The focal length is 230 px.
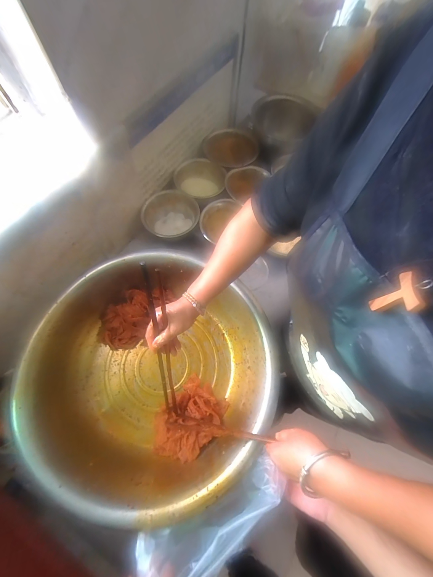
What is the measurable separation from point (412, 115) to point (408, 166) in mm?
37

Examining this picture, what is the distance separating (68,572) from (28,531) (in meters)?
0.115

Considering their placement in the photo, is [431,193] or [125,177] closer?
[431,193]

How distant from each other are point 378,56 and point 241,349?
1.923ft

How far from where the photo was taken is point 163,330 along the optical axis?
16.73 inches

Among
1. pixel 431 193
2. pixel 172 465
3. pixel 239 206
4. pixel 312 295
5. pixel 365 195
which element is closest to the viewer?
pixel 431 193

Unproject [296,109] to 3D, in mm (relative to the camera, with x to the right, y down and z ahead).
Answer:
(298, -666, 855)

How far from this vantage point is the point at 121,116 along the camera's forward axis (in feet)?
1.987

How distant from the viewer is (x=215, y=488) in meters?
0.427

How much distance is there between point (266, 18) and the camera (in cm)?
73.4

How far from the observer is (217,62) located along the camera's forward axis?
72.2 centimetres

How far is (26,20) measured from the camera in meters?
0.346

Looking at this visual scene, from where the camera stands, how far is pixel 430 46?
0.510ft

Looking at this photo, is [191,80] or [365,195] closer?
[365,195]

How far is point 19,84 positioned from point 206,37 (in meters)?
0.494

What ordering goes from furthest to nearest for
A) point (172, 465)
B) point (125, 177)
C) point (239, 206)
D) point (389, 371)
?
point (239, 206)
point (125, 177)
point (172, 465)
point (389, 371)

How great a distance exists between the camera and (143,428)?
596 millimetres

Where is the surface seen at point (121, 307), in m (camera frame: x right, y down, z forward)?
(-0.269, 0.054, 0.652)

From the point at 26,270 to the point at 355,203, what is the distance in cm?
62.6

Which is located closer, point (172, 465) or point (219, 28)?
point (172, 465)

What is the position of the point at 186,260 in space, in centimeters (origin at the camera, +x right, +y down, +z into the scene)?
(-7.8, -7.2, 60.0)

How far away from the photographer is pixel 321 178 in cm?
23.7

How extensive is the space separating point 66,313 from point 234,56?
3.177 feet
